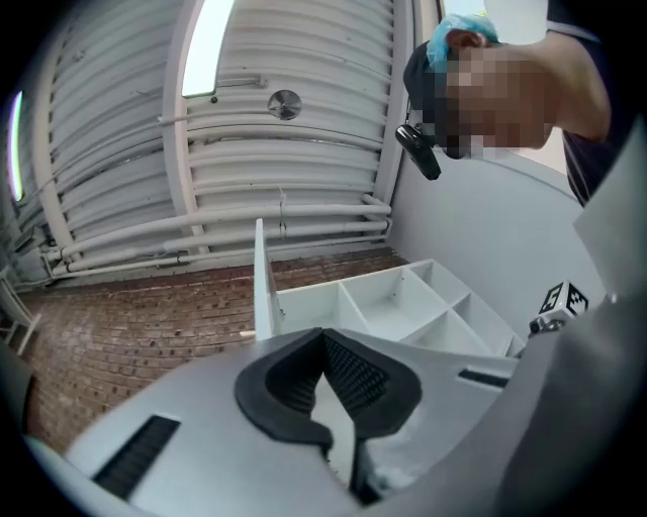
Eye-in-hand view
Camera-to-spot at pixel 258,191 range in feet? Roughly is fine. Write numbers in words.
Four feet

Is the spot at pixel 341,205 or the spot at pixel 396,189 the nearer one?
The spot at pixel 341,205

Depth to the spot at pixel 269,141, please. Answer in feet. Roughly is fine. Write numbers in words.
Three feet

